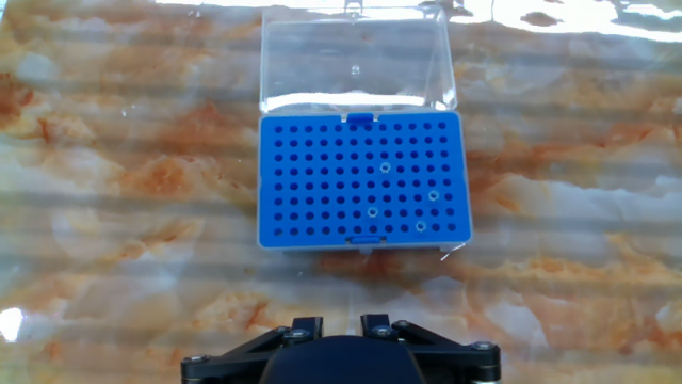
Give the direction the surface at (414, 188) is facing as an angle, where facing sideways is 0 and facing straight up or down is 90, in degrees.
about 89 degrees
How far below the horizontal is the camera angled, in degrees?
about 74 degrees
